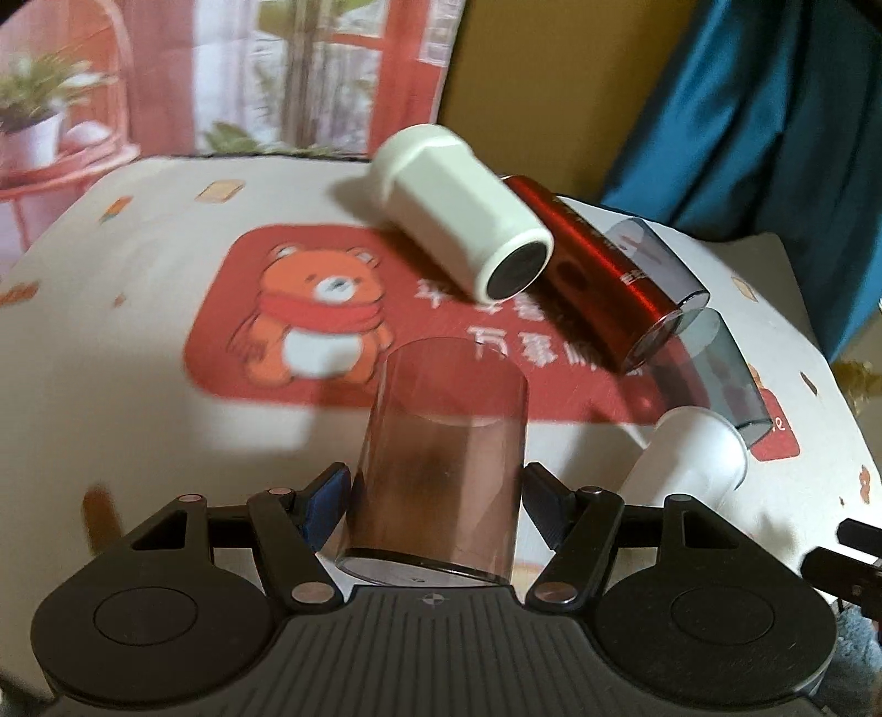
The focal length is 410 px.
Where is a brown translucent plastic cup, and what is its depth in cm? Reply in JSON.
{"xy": [436, 488], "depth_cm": 11.8}
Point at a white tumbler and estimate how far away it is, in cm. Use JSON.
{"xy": [427, 180], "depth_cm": 26.2}
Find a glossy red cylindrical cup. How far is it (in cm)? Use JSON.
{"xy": [629, 315], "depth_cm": 24.8}
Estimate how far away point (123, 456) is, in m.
0.162
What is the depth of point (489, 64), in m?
0.472
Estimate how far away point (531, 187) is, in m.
0.319
